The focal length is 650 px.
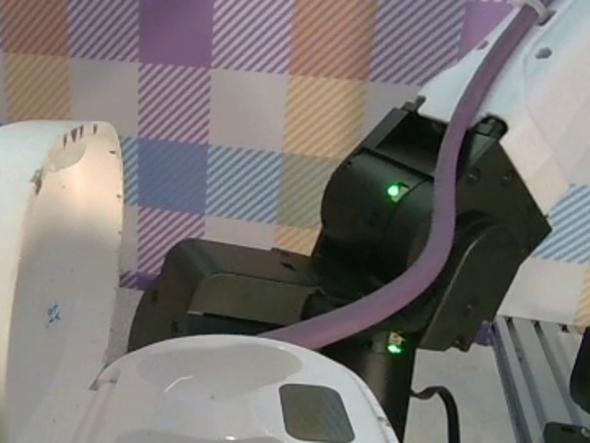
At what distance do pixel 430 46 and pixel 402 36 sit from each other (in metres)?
0.031

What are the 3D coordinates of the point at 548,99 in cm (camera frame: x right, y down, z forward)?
(9.7, -4.7, 26.0)

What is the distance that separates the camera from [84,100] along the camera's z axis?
0.767m

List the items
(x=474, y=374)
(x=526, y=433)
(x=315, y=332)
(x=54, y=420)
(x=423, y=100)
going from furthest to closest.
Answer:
(x=474, y=374) > (x=526, y=433) > (x=423, y=100) > (x=315, y=332) > (x=54, y=420)

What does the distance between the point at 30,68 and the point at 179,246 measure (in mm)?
618

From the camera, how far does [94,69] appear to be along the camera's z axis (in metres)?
0.754

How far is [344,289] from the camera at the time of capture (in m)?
0.260

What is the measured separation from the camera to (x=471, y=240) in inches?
9.58

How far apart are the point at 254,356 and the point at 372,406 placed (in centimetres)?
1.8

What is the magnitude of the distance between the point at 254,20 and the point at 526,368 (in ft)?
1.513

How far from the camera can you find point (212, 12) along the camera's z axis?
0.716 meters

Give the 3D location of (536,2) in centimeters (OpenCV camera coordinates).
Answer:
(10.1, -9.1, 28.3)

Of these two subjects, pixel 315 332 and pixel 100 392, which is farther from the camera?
pixel 315 332

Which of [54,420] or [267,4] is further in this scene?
[267,4]

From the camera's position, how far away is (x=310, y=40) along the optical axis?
0.711 metres

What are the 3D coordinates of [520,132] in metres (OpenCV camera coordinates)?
(0.085, -0.034, 0.254)

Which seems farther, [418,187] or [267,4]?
[267,4]

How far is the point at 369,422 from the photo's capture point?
0.253 feet

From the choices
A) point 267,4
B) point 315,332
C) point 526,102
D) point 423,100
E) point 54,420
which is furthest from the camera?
point 267,4

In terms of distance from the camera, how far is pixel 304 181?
2.492ft

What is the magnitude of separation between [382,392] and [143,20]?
0.586 metres

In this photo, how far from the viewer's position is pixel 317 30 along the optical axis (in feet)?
2.319

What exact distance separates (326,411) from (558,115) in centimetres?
22.0
